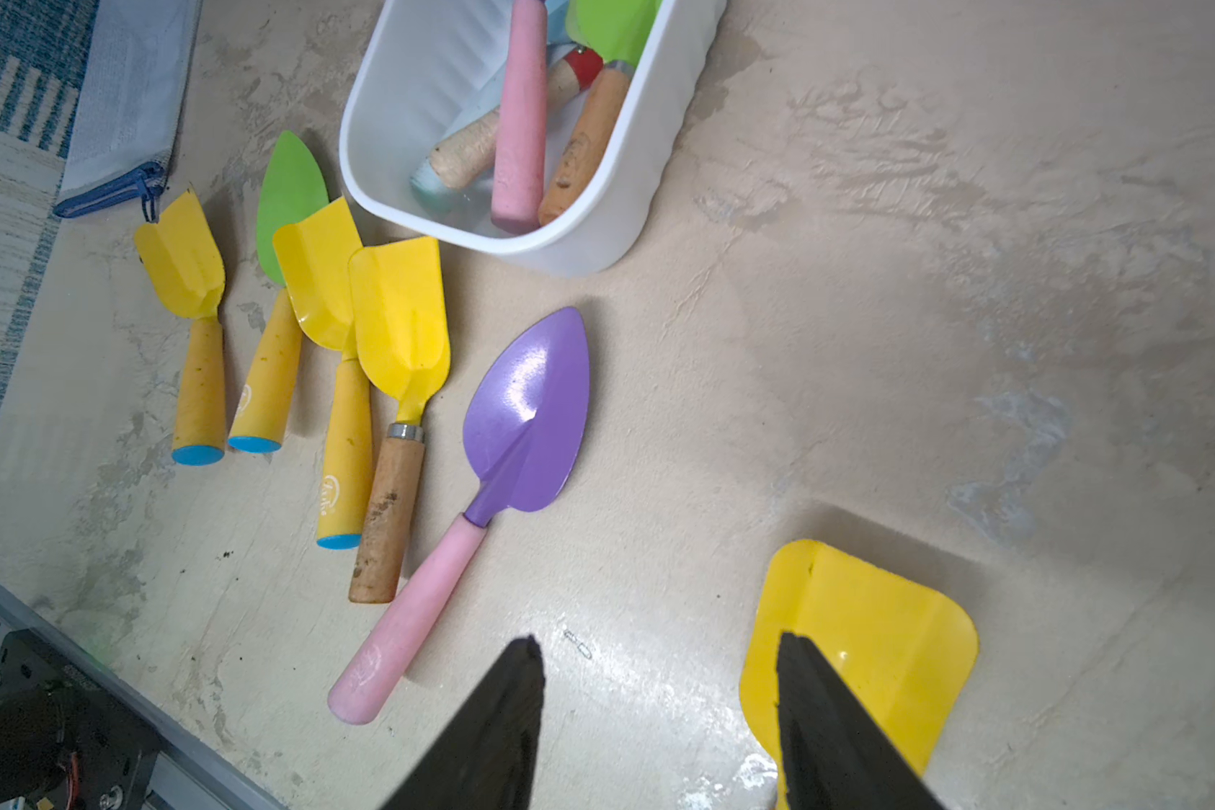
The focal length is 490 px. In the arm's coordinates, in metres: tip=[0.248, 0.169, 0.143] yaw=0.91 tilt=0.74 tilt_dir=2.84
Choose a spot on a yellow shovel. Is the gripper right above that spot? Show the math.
Yellow shovel: pixel (870, 638)
Spot straight below the gripper: (750, 582)
Gap right in the image ≈ 0.048 m
Gap up in the image ≈ -0.016 m
Image right, in the arm's axes = (cos(yaw), sin(yaw)) = (cos(0.91), sin(0.91)) = (0.614, 0.790)
Image up, in the arm's axes = (-sin(yaw), cos(yaw)) = (-0.790, 0.614)
Move = gap right * image right + gap up * image up = 0.048 * (0.614, 0.790) + (-0.016) * (-0.790, 0.614) = (0.042, 0.028) m
Goal = tip + move = (0.248, 0.169) + (0.042, 0.028) = (0.290, 0.197) m
Distance to move = sqrt(0.042^2 + 0.028^2) = 0.050 m
Lined up (within 0.02 m)? 0.050 >= 0.02, so no
